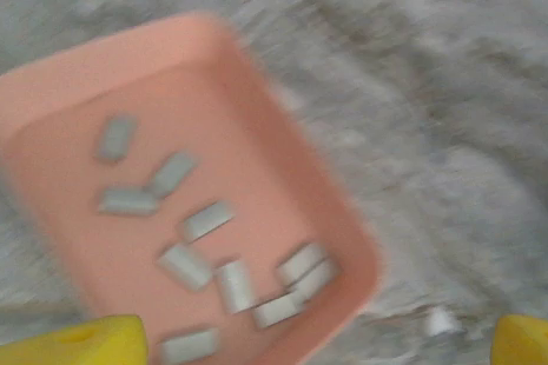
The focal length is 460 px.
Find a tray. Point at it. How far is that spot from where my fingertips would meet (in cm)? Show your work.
Where the fingertips would meet: pixel (318, 341), depth ≈ 9.3 cm
Tray: pixel (261, 110), depth ≈ 26.5 cm
Forward = object depth − fingertip depth = 26.5 − 9.3 = 17.2 cm
Right of the fingertips ≈ -3.1 cm
Down from the fingertips ≈ -6.8 cm
Total distance = √(forward² + right² + down²) = √(17.2² + (-3.1)² + (-6.8)²) = 18.8 cm
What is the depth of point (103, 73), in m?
0.245
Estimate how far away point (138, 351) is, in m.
0.090
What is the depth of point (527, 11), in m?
0.449
